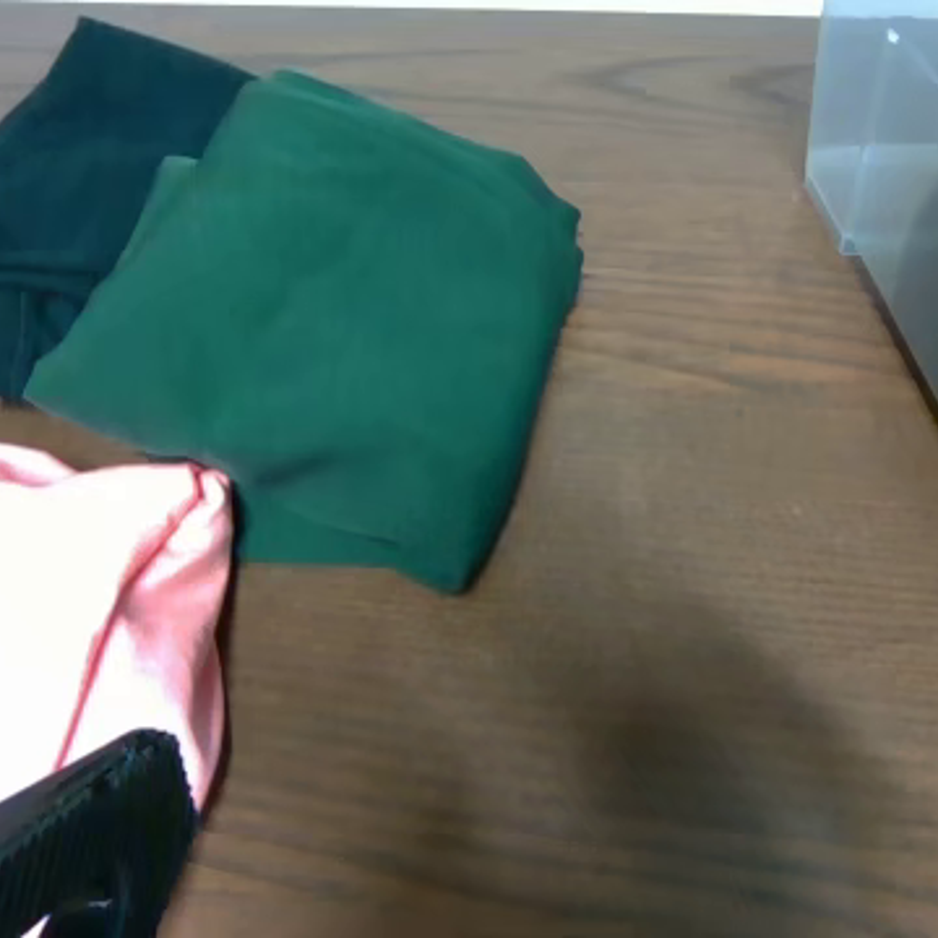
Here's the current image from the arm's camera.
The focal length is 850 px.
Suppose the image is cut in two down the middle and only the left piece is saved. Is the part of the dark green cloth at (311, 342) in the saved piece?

yes

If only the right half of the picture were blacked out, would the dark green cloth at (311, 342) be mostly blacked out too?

no

